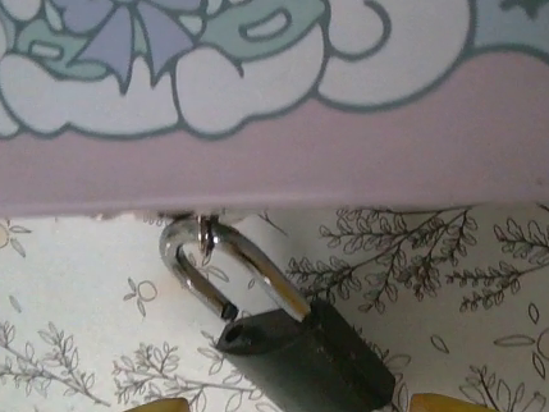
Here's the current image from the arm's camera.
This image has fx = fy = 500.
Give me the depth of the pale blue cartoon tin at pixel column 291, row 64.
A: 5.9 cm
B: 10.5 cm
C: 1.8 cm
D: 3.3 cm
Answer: A
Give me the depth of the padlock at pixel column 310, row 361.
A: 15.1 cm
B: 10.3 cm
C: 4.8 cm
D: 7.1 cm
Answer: B
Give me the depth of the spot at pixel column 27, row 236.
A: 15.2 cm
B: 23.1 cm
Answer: A
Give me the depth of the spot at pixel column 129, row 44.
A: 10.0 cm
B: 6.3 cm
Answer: B
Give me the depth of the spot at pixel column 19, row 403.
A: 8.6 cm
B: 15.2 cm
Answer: B
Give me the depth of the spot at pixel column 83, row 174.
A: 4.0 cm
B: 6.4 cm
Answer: B
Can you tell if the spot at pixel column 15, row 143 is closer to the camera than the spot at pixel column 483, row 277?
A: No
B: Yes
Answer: B
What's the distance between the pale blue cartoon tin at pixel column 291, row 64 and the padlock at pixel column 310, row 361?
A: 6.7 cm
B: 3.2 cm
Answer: A
